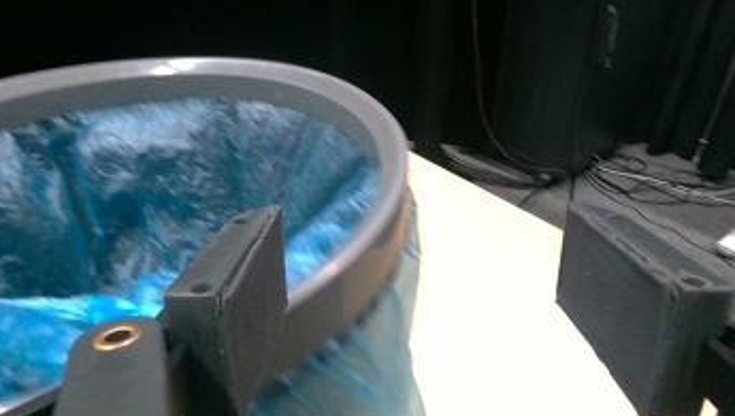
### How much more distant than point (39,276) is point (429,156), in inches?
Approx. 67.1 inches

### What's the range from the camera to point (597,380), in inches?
Approx. 16.5 inches

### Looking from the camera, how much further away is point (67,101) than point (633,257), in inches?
Approx. 7.5 inches

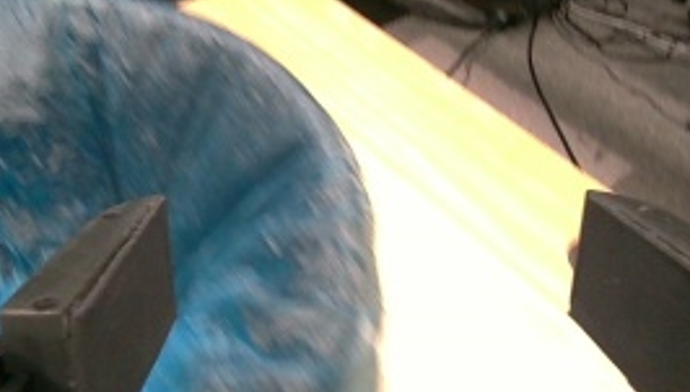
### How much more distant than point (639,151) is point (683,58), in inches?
Approx. 11.8 inches

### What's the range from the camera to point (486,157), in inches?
Approx. 22.7 inches

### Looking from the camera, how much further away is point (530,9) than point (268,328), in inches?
Approx. 65.4 inches

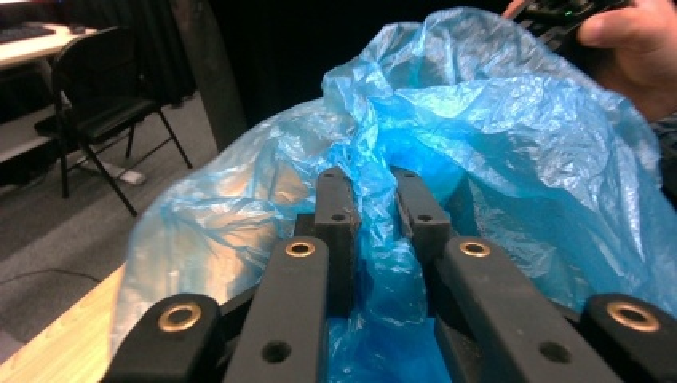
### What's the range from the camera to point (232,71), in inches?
Approx. 59.8 inches

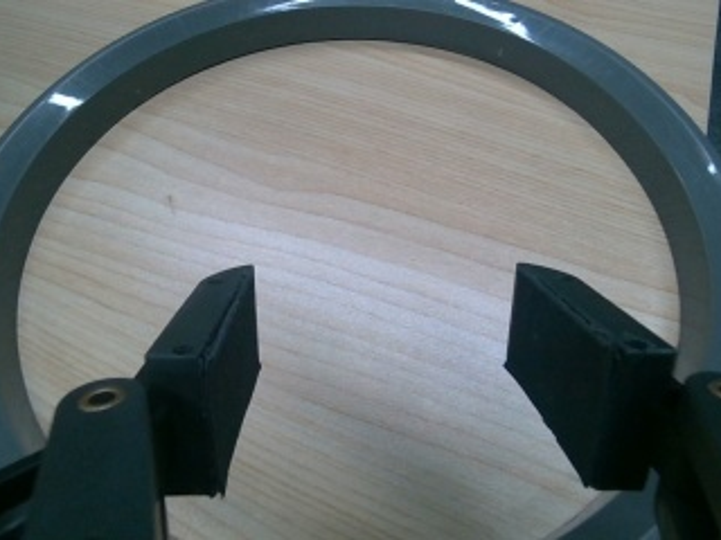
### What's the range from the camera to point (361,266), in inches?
Approx. 6.6 inches

